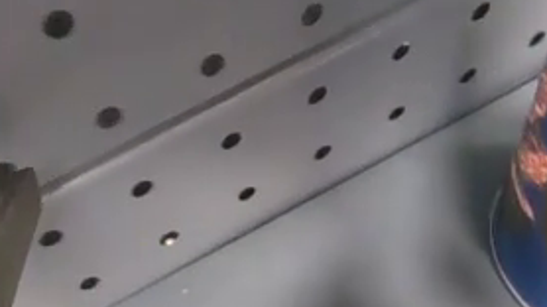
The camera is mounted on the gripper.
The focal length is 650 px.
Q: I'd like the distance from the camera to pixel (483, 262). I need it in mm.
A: 175
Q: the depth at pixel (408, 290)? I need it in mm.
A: 172
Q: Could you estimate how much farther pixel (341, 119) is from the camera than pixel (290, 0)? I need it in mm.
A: 34
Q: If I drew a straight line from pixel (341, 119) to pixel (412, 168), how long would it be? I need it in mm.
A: 33
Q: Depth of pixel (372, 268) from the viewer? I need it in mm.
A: 176
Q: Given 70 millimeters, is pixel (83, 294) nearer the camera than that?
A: no
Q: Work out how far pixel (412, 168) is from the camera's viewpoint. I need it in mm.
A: 195
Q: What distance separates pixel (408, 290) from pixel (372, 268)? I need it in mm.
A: 11
